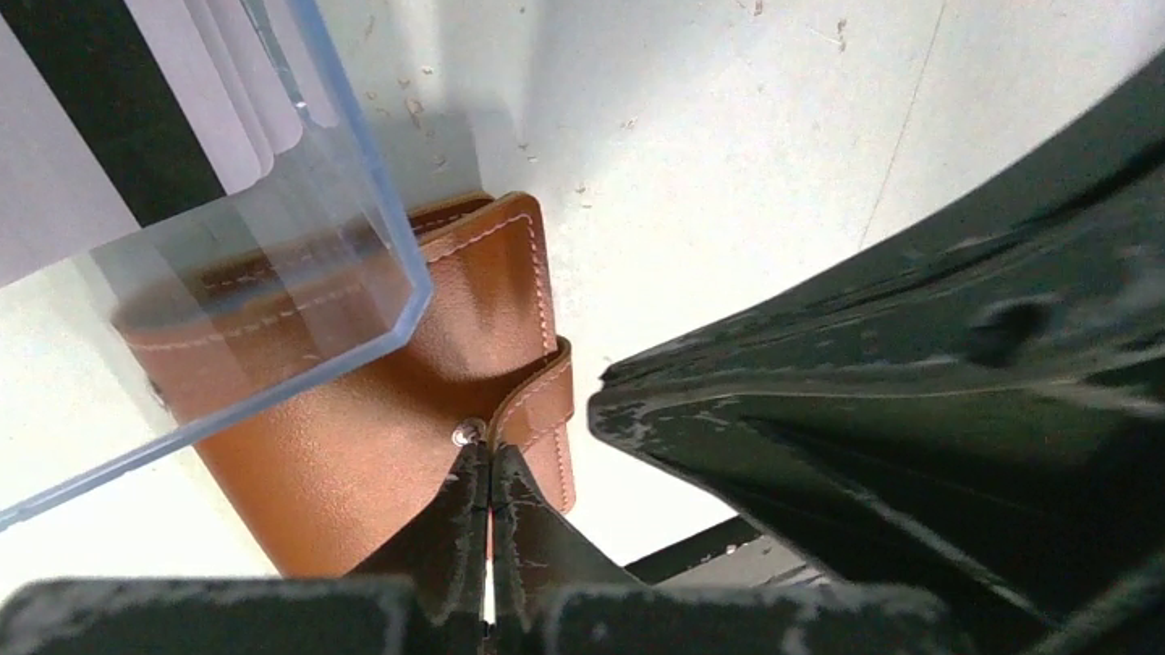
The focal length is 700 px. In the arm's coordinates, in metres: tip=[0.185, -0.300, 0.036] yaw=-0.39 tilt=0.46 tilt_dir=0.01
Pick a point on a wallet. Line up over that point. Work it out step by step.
Wallet: pixel (330, 468)
Going straight down, the gripper lands at: (472, 428)
Gap right in the picture ≈ -0.033 m
Gap up in the picture ≈ 0.001 m
Picture right, in the arm's axes = (cos(yaw), sin(yaw)) = (cos(-0.39), sin(-0.39)) = (0.925, -0.380)
Picture up, in the arm's axes = (-sin(yaw), cos(yaw)) = (0.380, 0.925)
Move = gap right · picture right + gap up · picture up = -0.033 · (0.925, -0.380) + 0.001 · (0.380, 0.925) = (-0.030, 0.013) m
Target = tip + move = (0.185, -0.300) + (-0.030, 0.013) = (0.155, -0.287) m
Distance to move = √((-0.030)² + 0.013²) = 0.033 m
Lined up before the move (within 0.02 m)? 0.033 ≥ 0.02, so no
